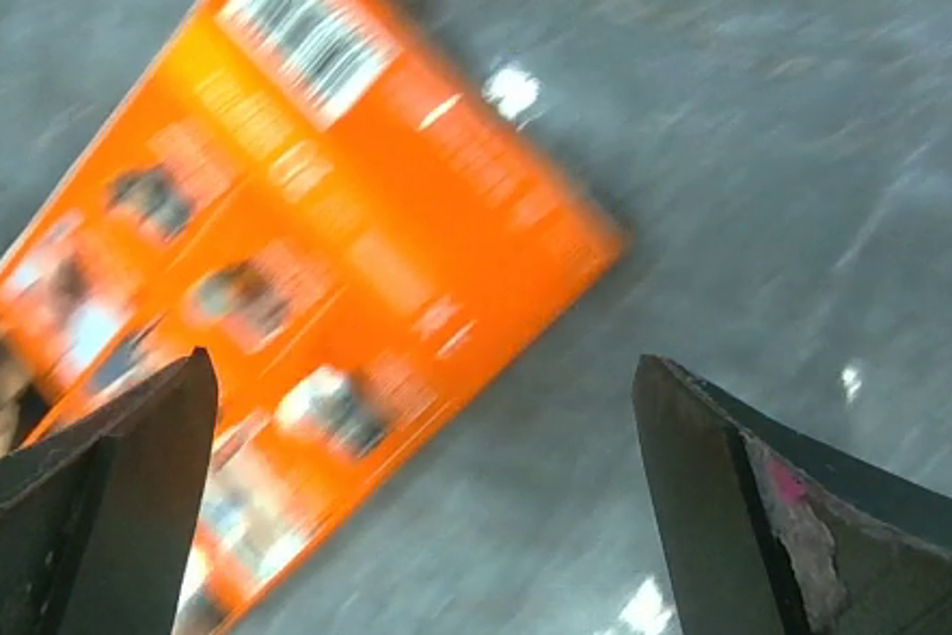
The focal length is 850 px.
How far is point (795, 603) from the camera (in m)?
0.085
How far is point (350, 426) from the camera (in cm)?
17.3
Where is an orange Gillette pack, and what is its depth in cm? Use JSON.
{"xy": [301, 204], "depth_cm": 17.4}
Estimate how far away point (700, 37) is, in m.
0.170
